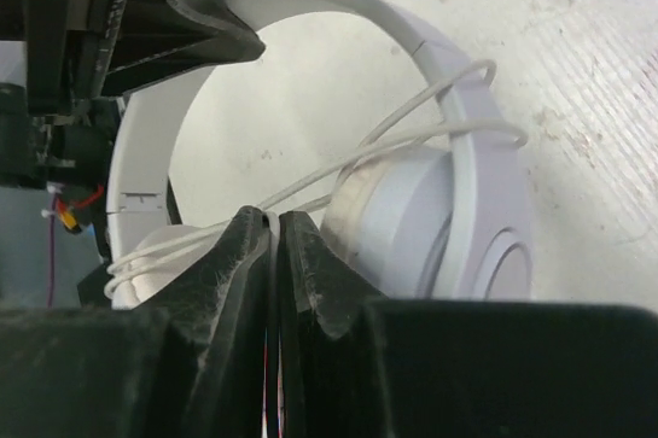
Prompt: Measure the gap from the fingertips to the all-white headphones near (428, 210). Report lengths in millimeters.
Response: roughly 43mm

